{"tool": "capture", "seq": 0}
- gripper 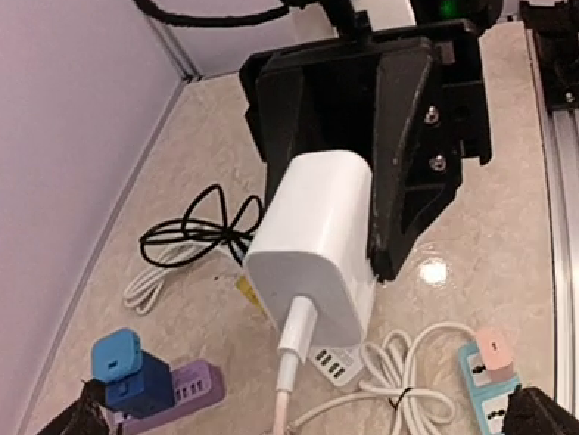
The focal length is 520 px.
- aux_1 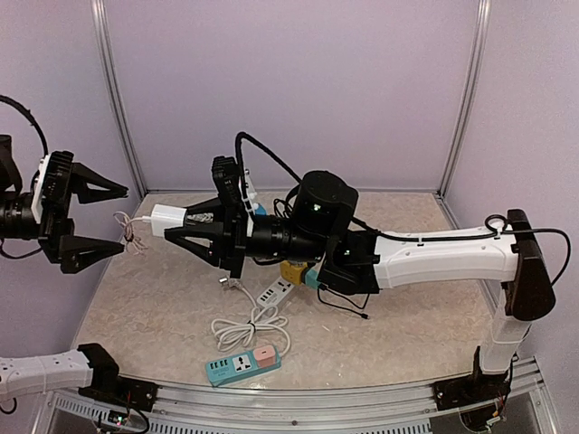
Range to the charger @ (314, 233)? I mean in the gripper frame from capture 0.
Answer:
13.2 cm or so.
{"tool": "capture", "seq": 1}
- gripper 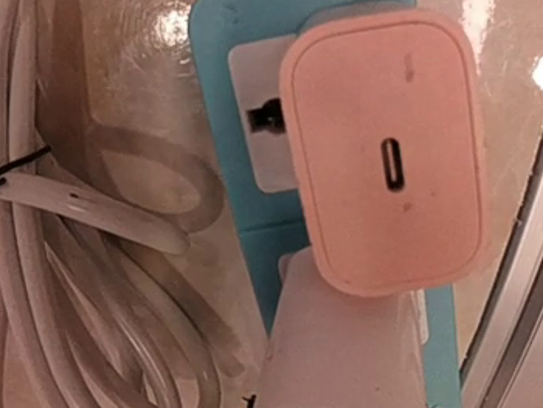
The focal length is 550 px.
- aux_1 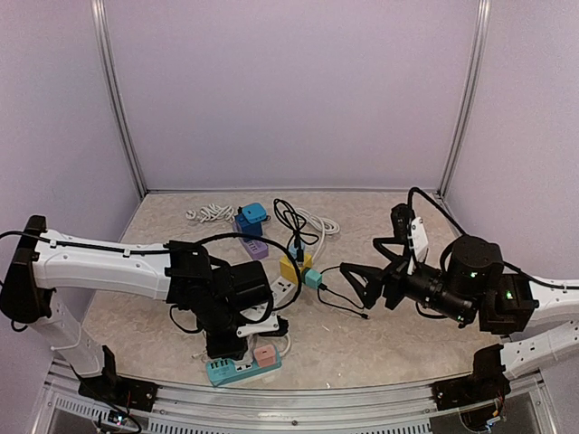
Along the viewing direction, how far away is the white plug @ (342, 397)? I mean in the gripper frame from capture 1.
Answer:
Depth: 7.6 cm.
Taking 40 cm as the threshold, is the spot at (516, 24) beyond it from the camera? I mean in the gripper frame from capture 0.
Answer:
yes
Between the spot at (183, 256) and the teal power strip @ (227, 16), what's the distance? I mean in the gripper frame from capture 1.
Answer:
It comes to 8.1 cm.
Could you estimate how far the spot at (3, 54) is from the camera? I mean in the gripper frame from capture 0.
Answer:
72.5 cm.
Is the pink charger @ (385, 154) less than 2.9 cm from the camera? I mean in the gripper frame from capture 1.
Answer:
no
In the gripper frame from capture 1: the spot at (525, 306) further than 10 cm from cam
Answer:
yes
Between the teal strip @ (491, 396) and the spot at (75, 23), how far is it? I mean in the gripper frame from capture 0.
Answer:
Straight line: 88.8 cm.
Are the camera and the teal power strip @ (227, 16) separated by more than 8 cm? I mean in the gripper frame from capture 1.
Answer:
yes
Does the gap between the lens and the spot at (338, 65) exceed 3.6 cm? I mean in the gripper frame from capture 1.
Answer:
yes
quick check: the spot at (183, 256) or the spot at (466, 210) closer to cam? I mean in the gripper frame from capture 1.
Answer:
The spot at (466, 210) is closer.
